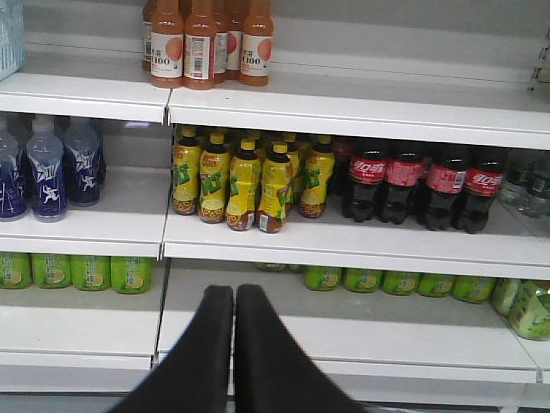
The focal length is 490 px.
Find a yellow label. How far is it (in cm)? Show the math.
Position in the image: (214, 164)
Edges: (201, 186), (226, 186)
Apparent size = 226 - 201 = 25 px
Physical size ≈ 5.5 cm
Depth = focal length · physical size / apparent size = 490 · 5.5 / 25 = 107.8 cm
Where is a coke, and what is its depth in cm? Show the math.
Position in the image: (368, 161)
Edges: (349, 176), (380, 182)
Apparent size = √((380 - 349)² + (182 - 176)²) = 32 px
Physical size ≈ 6.9 cm
Depth = focal length · physical size / apparent size = 490 · 6.9 / 32 = 105.7 cm
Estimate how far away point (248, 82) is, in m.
1.08
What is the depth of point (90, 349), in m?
1.09
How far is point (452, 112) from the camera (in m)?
1.01
